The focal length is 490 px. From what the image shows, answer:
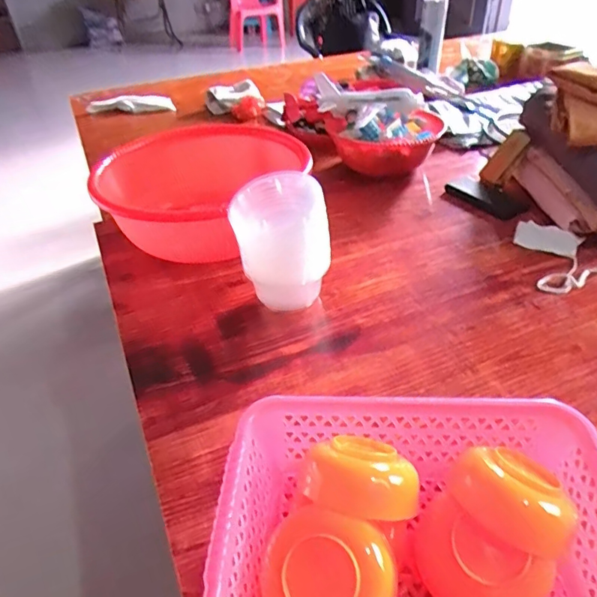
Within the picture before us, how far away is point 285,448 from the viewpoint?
1.582ft

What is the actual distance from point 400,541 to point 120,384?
1.15m

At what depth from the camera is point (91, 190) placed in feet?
2.41

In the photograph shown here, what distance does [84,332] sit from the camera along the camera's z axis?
4.787ft

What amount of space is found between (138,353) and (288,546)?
35.4 cm

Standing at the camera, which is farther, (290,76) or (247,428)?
(290,76)

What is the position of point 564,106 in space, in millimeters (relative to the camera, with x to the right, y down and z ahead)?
(437, -315, 813)

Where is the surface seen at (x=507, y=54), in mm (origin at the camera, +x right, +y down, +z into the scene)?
(679, -793, 1608)

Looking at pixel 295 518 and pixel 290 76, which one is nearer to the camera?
pixel 295 518

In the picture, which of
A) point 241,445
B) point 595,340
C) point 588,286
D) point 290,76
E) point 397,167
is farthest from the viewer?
point 290,76

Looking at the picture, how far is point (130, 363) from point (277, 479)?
267 mm

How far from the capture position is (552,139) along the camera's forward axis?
83.8cm

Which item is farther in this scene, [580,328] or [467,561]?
[580,328]

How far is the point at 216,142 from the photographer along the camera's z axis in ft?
3.20

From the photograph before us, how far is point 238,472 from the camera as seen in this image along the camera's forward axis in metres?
0.41

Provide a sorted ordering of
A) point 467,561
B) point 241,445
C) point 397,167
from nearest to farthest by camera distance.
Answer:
point 467,561 < point 241,445 < point 397,167

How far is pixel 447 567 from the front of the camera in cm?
37.8

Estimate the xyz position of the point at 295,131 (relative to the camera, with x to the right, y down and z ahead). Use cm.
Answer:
(-0.7, -42.4, 125.6)

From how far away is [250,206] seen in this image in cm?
66.5

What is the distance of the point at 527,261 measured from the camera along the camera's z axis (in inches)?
29.71

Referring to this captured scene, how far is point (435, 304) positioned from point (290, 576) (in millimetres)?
423

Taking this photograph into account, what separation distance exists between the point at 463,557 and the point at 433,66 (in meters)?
1.47
